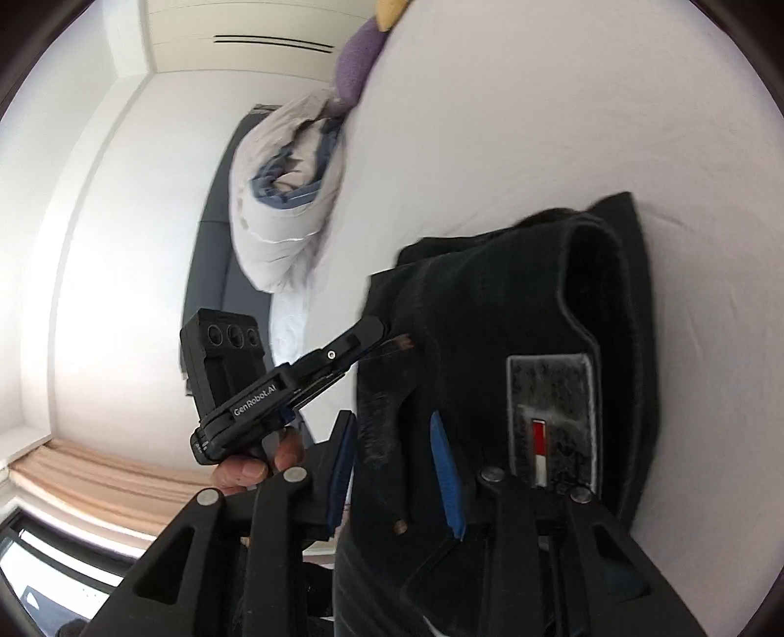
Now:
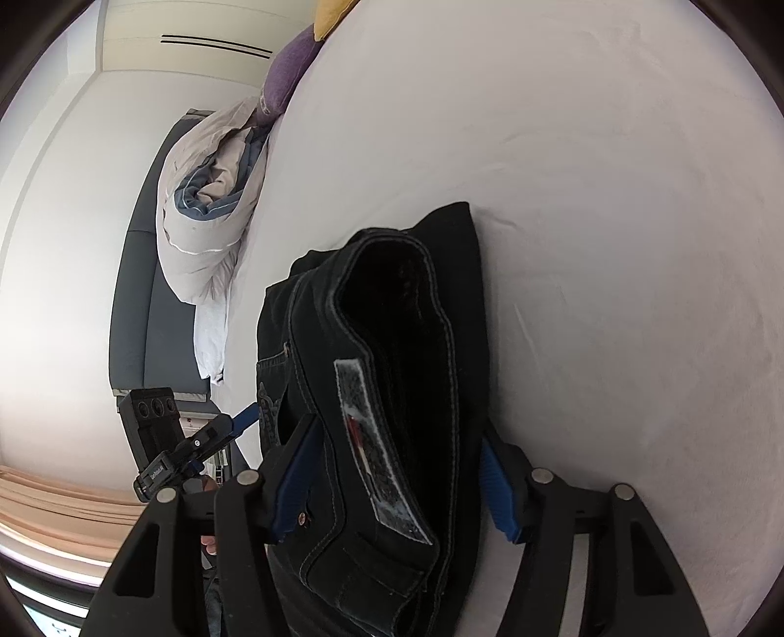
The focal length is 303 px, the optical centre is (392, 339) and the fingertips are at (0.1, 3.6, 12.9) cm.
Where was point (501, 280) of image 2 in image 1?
[667, 281]
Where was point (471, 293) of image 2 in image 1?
[646, 295]
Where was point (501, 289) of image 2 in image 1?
[668, 291]
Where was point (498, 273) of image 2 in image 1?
[663, 273]
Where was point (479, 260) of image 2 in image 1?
[646, 258]
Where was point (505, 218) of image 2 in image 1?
[667, 214]
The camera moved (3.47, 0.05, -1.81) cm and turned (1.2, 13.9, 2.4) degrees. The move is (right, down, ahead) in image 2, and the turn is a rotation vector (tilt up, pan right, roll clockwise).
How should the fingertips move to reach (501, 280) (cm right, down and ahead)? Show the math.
Same point in image 1: (667, 281)
Lens distortion: too large to triangulate
Depth ≈ 11.1 cm
Right of the camera ≈ 4.3 cm
Down from the camera ≈ -2.3 cm
Offset = (right, down, depth) − fingertips = (4.3, -2.3, 11.1) − (0.1, 3.6, 12.9) = (4.2, -5.9, -1.8) cm
Would the fingertips close on that exact spot? no
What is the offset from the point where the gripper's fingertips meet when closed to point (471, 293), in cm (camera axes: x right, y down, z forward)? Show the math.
Same point in image 1: (646, 295)
Lens distortion: too large to triangulate
Depth ≈ 11.1 cm
Right of the camera ≈ 3.0 cm
Down from the camera ≈ -1.8 cm
Offset = (right, down, depth) − fingertips = (3.0, -1.8, 11.1) − (0.1, 3.6, 12.9) = (2.9, -5.4, -1.8) cm
Would the fingertips close on that exact spot? no
